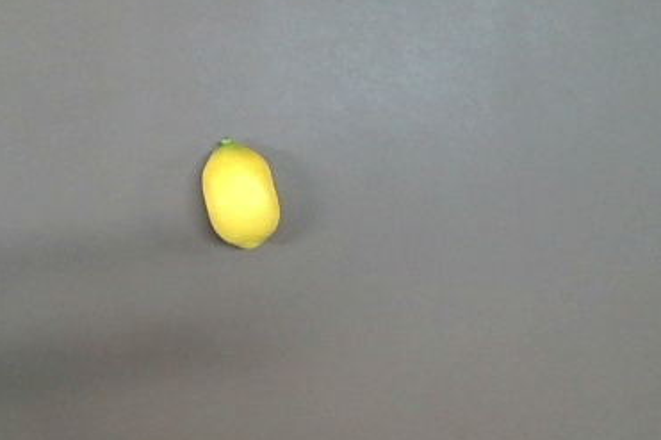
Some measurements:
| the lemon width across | 0.06 m. |
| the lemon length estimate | 0.09 m. |
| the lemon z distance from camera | 0.56 m. |
